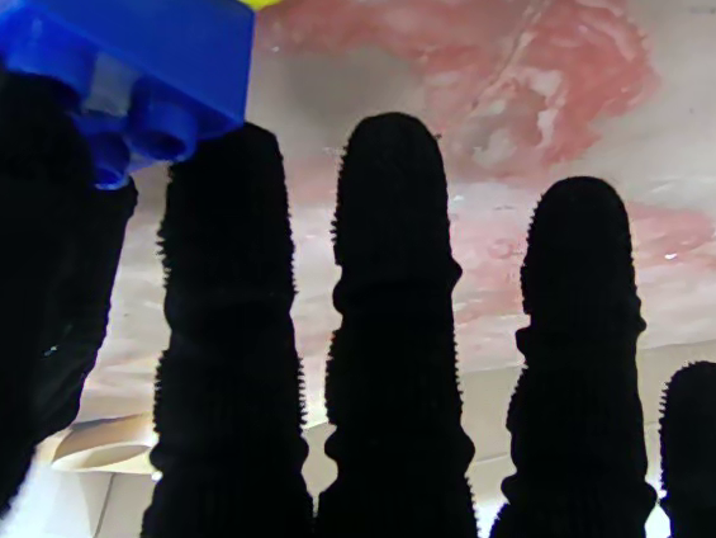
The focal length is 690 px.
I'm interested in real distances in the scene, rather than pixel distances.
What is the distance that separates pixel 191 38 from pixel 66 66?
0.060ft

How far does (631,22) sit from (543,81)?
25 millimetres

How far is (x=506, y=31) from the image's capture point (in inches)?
5.70

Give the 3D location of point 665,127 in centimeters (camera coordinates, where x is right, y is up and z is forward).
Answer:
(8.2, 3.7, 18.1)

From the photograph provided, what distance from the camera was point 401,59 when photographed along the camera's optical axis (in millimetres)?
154

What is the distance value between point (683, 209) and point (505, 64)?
0.112 metres

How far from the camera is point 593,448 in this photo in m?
0.116

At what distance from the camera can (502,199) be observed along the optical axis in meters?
0.226

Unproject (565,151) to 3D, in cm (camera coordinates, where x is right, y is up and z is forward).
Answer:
(5.9, 3.3, 19.5)

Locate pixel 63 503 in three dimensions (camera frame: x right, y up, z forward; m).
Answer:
(-0.333, -0.265, 0.790)

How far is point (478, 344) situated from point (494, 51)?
28.3 cm

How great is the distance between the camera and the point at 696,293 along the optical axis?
32.6 centimetres

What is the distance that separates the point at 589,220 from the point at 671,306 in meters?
0.249

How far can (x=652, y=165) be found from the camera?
0.202 m

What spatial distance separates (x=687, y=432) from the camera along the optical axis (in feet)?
0.413

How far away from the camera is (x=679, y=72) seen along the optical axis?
159 mm

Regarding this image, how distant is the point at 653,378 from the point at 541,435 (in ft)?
1.087

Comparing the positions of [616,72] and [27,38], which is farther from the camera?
[616,72]

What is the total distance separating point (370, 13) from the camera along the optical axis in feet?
0.458
